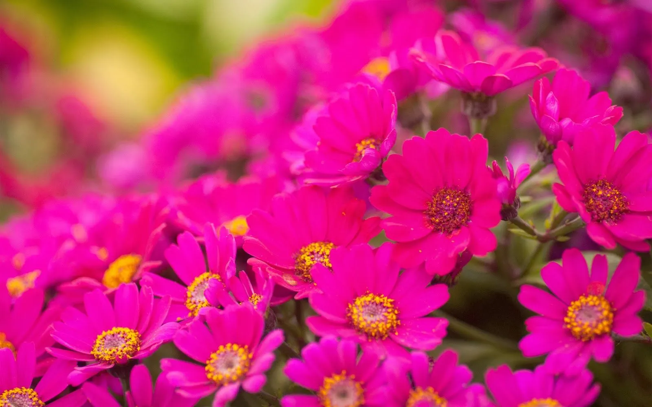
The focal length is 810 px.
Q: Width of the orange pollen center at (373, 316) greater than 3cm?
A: No
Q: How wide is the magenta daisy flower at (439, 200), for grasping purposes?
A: Approx. 4.1cm
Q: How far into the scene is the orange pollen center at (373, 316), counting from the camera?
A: Approx. 22.2cm
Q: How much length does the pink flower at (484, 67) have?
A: Approx. 4.2cm
